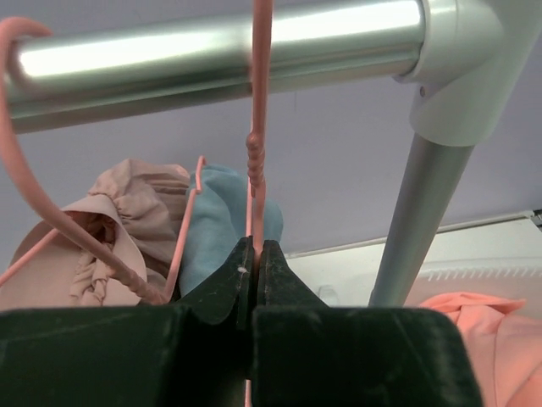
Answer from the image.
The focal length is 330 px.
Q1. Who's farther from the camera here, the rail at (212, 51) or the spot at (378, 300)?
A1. The spot at (378, 300)

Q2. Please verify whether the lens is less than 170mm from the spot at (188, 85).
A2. Yes

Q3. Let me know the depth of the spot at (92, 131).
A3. 402mm

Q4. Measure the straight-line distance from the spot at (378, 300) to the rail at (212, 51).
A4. 166mm

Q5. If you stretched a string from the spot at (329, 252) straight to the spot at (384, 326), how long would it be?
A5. 627mm

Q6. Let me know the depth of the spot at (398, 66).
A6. 79mm

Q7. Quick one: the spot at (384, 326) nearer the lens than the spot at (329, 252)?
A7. Yes

